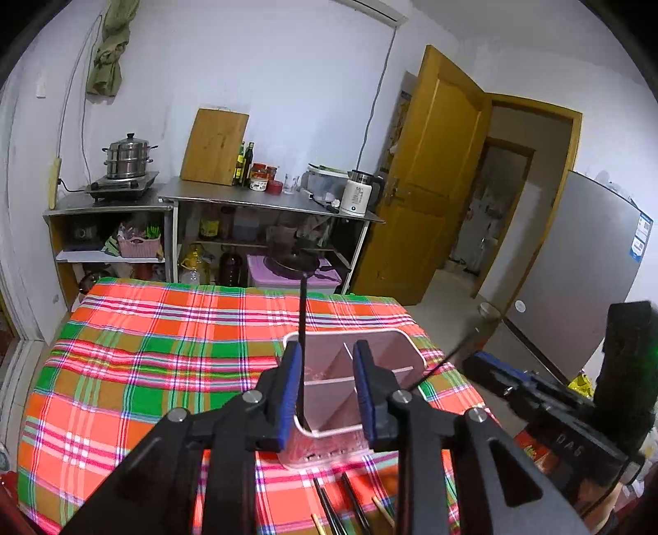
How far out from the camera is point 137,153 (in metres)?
0.83

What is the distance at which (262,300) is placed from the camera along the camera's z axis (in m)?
0.51

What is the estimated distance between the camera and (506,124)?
2034 mm

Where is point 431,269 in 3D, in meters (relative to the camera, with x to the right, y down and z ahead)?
(0.918, -0.111, 2.047)

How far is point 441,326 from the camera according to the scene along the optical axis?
1996 millimetres

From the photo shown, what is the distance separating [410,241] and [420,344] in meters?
1.37

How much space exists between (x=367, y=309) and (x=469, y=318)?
7.177ft

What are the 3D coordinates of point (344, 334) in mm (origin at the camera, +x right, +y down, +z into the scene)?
(21, 55, 264)

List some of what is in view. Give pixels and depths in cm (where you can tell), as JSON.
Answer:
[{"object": "black chopstick", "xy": [303, 321]}, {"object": "wooden door", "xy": [432, 173], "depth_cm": 148.2}, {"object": "steamer pot", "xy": [128, 154], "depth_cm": 79.0}, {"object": "cutting board", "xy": [214, 146], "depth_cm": 118.7}, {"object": "pink divided utensil holder", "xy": [415, 350], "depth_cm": 26.7}, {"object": "plaid cloth", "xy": [165, 350], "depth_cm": 31.7}]

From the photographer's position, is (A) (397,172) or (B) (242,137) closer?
(B) (242,137)

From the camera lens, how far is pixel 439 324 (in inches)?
79.35

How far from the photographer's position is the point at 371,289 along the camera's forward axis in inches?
71.22

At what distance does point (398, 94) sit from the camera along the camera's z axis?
140.9cm

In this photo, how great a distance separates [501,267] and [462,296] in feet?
2.06

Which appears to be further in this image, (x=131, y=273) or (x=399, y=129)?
(x=399, y=129)

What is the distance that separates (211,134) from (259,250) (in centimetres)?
77.4

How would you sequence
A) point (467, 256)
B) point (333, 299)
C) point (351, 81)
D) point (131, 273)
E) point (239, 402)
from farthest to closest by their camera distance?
1. point (467, 256)
2. point (351, 81)
3. point (131, 273)
4. point (333, 299)
5. point (239, 402)

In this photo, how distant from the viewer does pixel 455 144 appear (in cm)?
141.3
